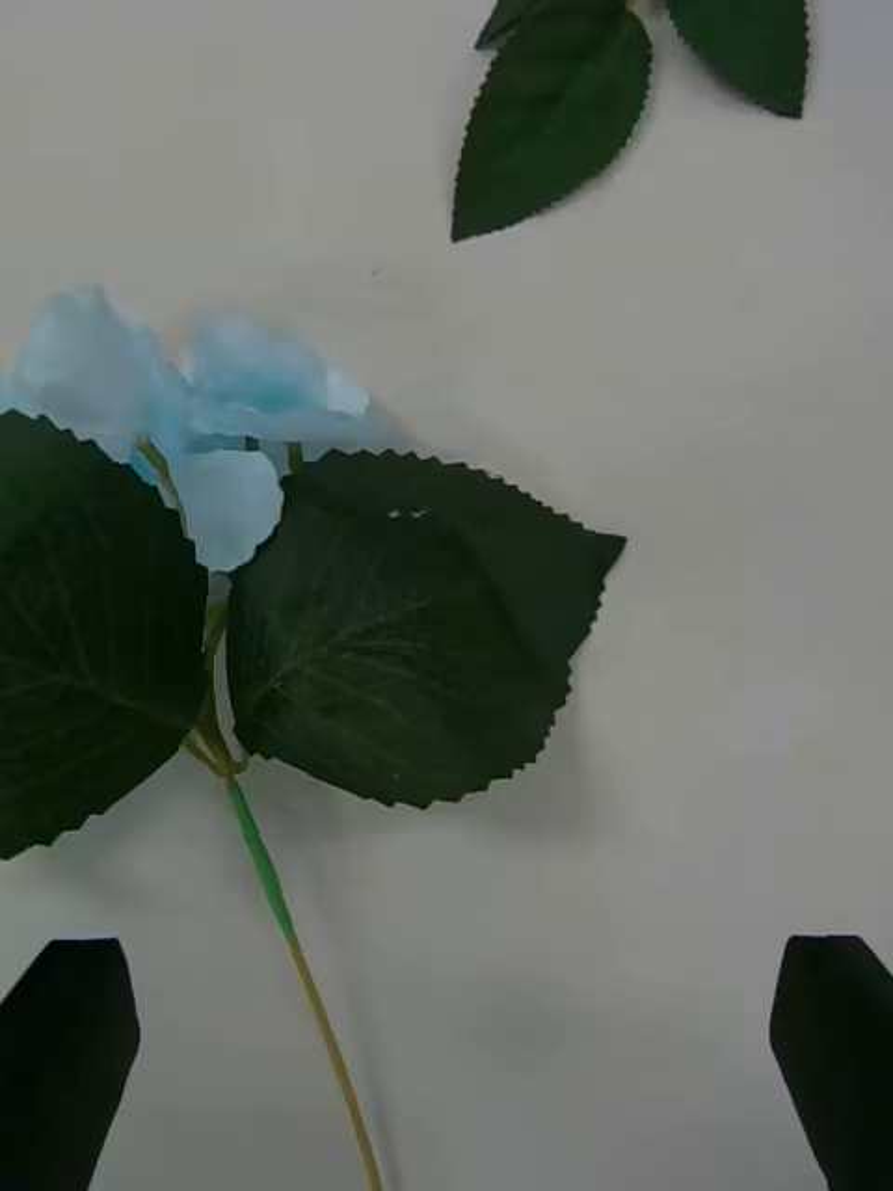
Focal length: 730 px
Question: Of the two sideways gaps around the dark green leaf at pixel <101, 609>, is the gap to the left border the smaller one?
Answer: yes

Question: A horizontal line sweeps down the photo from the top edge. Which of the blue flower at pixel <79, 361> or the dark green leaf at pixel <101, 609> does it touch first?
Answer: the blue flower

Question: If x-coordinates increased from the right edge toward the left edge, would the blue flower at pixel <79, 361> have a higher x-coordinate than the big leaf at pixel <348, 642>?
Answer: yes

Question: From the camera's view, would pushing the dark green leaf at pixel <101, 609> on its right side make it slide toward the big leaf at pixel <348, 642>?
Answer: no

